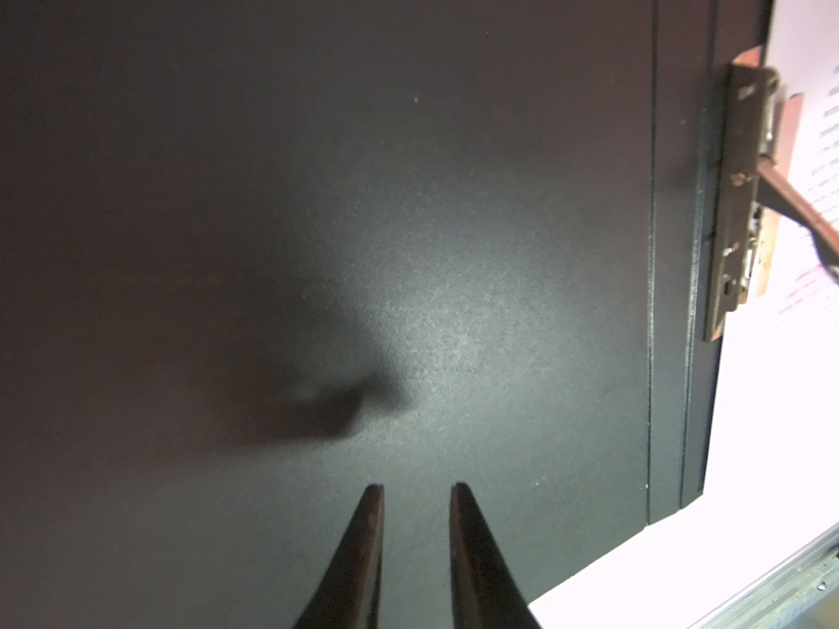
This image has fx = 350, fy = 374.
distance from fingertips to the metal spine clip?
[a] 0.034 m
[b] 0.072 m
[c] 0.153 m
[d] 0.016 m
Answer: c
